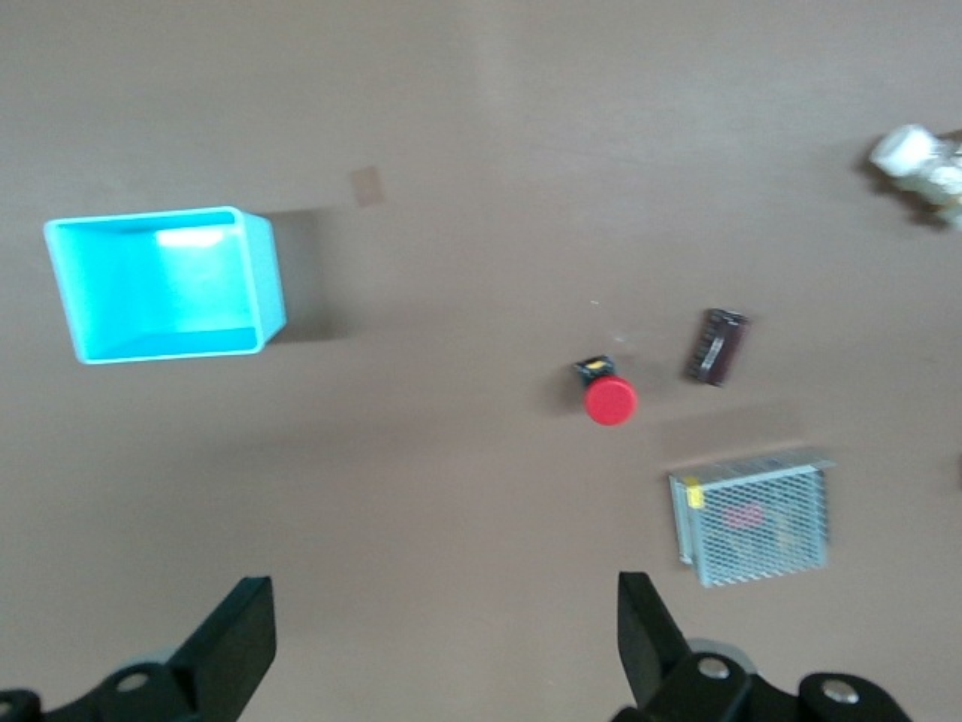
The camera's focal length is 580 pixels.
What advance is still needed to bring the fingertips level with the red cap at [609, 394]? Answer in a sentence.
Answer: The fingertips would draw even with the red cap at [609, 394] after a forward move of 0.273 m.
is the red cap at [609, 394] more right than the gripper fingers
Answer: yep
